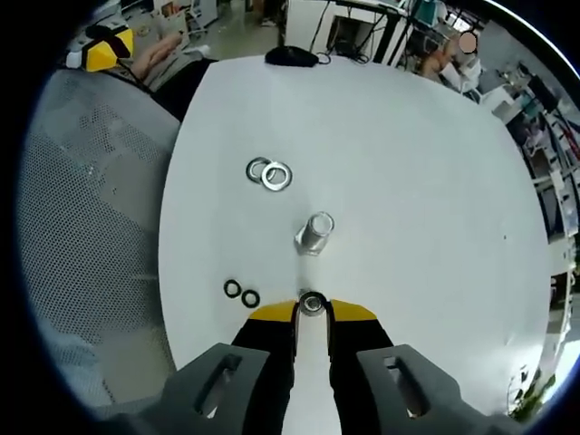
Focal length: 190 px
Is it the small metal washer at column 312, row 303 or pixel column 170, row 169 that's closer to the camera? The small metal washer at column 312, row 303
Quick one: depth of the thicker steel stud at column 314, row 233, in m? Approximately 0.138 m
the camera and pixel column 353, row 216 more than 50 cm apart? No
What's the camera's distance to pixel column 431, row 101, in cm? Approximately 33.3 cm
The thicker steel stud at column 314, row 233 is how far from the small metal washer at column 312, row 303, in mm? Approximately 50 mm
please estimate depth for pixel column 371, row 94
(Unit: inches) Approximately 11.8 in
